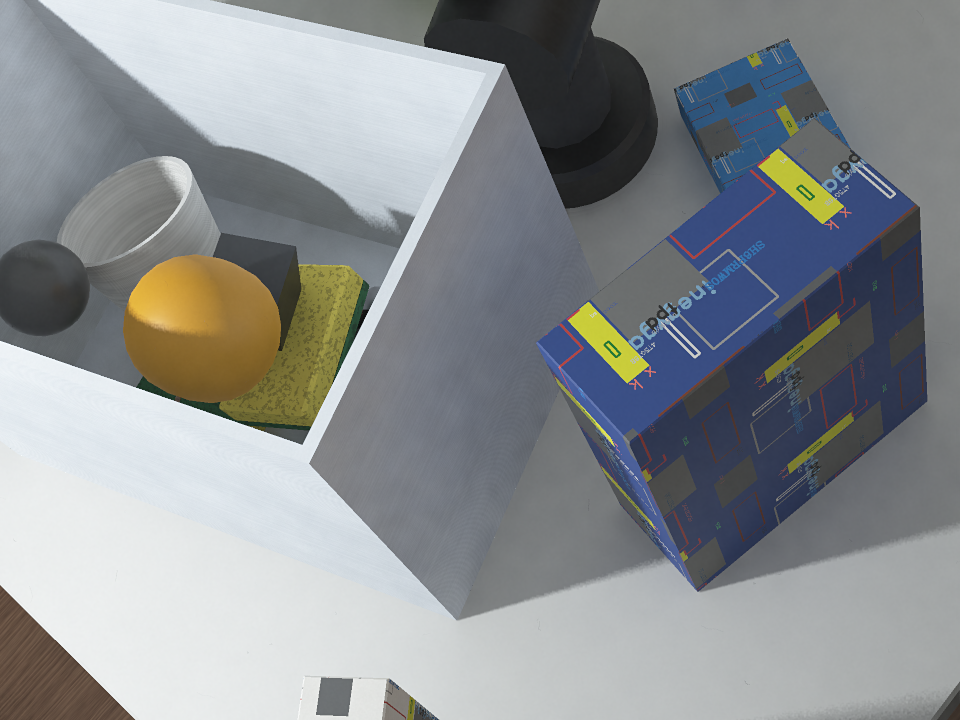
**Give the 3D distance separating the ball @ (x=42, y=288) and the point at (x=244, y=428).**
Looks like 0.206 m.

**Give me the direct distance from the box @ (x=750, y=110) to the point at (x=98, y=238).**
Just about 0.374 m.

**dist the point at (x=230, y=458) to the sponge @ (x=306, y=351)?**
approx 0.153 m

**Give me the direct distance from the point at (x=51, y=546) to the point at (x=859, y=704).**
~0.460 m

**Give me the range from the camera to the box @ (x=750, y=110).**
0.886 m from the camera.

**depth of the sponge @ (x=306, y=351)**
It's about 0.842 m away.

